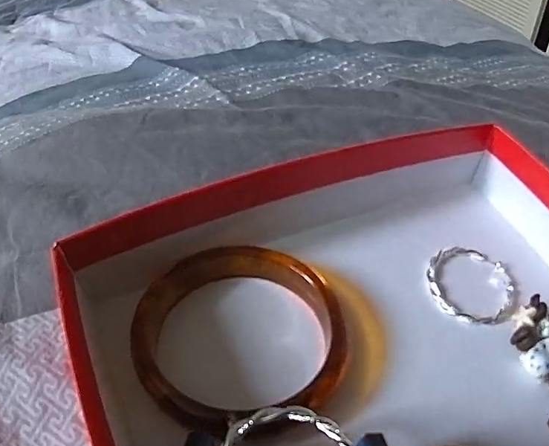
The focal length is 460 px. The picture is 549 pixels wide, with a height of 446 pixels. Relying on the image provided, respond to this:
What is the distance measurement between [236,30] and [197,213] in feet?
1.085

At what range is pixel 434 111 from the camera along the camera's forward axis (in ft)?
1.001

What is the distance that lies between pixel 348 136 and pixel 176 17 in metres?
0.323

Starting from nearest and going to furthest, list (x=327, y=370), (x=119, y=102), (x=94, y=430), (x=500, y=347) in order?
1. (x=94, y=430)
2. (x=327, y=370)
3. (x=500, y=347)
4. (x=119, y=102)

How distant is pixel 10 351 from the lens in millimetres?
151

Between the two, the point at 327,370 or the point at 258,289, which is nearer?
the point at 327,370

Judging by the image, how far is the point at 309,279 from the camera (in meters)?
0.167

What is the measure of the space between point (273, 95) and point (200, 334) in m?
0.206

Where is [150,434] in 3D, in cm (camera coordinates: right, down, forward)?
(-4.0, 6.5, 12.8)

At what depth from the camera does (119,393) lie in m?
0.134

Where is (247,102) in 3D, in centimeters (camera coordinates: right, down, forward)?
(-1.8, -8.4, 30.7)

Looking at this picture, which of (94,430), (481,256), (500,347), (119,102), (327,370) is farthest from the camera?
(119,102)

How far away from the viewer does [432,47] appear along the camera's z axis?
0.452m

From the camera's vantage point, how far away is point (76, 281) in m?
0.150

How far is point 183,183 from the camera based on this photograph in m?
0.231

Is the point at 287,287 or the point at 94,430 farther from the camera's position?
the point at 287,287

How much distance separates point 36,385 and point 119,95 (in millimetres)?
237

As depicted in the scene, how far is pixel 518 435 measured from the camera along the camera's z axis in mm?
133

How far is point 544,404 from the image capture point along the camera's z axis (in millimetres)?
142

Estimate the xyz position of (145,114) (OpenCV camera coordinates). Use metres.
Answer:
(-0.084, -0.075, 0.290)

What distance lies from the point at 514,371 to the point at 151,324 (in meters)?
0.138

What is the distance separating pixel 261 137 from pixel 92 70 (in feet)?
0.650
